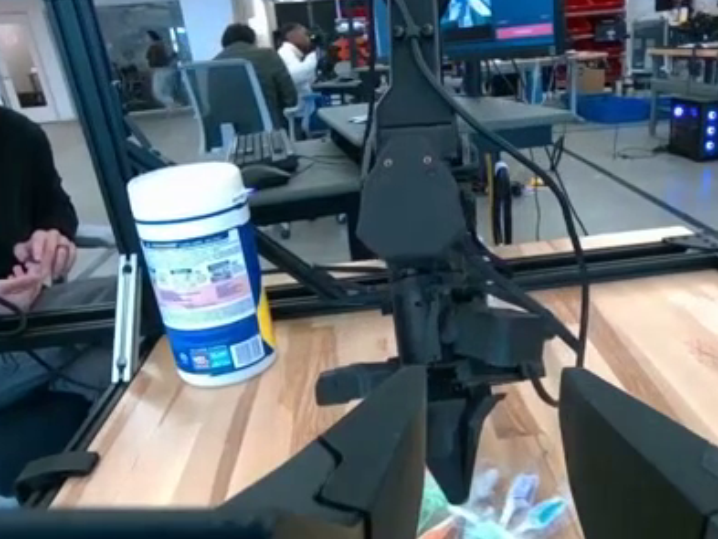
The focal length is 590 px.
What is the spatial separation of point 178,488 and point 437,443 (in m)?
0.228

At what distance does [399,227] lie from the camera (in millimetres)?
350

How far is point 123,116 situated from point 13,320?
312mm

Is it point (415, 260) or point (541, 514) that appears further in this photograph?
point (541, 514)

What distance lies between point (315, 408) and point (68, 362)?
2.971 ft

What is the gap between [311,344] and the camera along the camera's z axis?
0.695 metres

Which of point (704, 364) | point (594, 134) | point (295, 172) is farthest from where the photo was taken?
point (594, 134)

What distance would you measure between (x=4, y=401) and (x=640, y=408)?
143.4 centimetres

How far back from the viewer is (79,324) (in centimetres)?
79.7

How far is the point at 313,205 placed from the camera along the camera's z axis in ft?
3.788

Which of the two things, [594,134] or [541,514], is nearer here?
[541,514]

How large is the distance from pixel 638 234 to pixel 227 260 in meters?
0.616

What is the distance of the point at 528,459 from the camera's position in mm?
461

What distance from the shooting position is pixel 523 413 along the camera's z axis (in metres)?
0.518

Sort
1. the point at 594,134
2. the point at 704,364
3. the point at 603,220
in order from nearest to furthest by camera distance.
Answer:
the point at 704,364 → the point at 603,220 → the point at 594,134

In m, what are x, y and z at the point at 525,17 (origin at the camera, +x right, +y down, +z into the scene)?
(0.297, -0.449, 1.039)

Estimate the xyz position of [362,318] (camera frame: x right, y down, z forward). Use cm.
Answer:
(0.7, 6.2, 74.5)

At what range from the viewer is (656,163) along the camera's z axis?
4.886 metres

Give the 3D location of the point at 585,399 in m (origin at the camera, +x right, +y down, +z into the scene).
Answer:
(0.034, 0.019, 0.085)

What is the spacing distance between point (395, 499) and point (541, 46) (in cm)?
109.3

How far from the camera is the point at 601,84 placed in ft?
18.228

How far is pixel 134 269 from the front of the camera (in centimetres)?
72.7

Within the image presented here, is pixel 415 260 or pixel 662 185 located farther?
pixel 662 185
